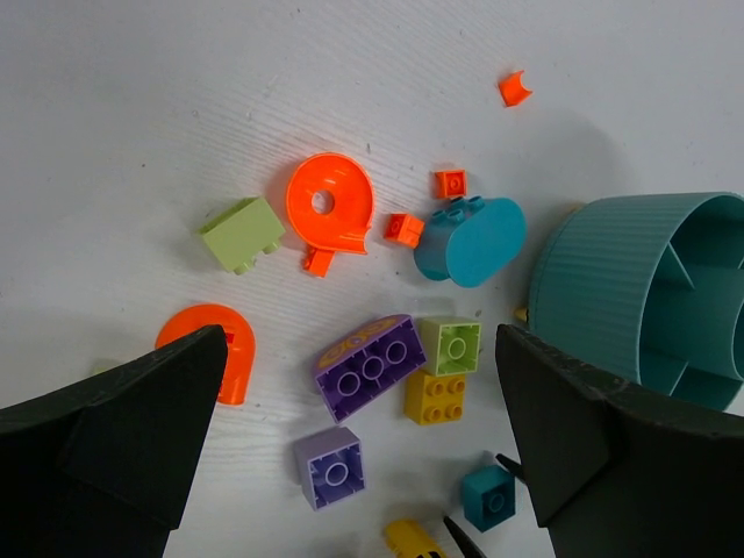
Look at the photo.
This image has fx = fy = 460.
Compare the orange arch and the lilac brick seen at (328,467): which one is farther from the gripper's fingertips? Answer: the lilac brick
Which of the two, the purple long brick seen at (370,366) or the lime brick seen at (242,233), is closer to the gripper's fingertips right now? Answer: the lime brick
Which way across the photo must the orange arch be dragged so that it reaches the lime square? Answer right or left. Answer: right
